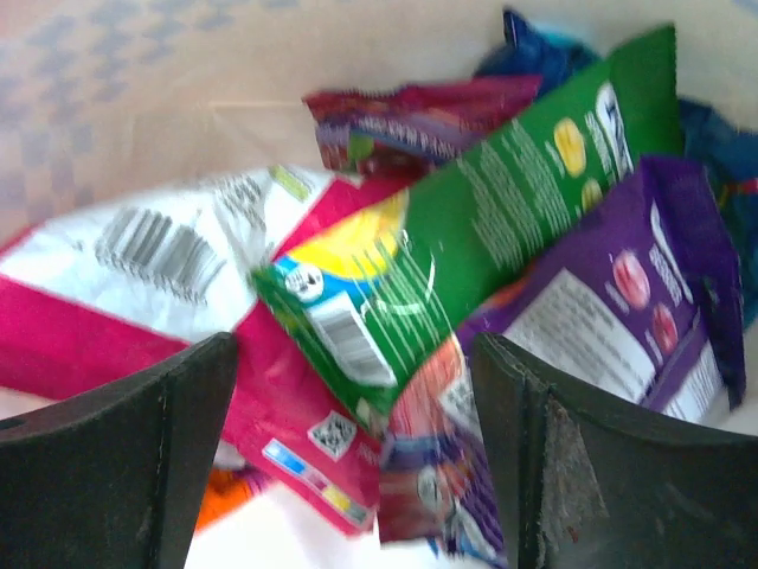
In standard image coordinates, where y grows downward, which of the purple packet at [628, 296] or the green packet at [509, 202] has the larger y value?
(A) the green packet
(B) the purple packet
B
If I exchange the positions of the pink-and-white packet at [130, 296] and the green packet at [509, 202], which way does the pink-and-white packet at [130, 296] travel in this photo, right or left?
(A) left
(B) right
B
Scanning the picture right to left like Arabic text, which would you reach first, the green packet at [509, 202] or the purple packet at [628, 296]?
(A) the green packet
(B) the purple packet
B
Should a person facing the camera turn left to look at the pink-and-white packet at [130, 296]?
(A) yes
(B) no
B
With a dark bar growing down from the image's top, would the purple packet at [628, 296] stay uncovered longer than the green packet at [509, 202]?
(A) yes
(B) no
A
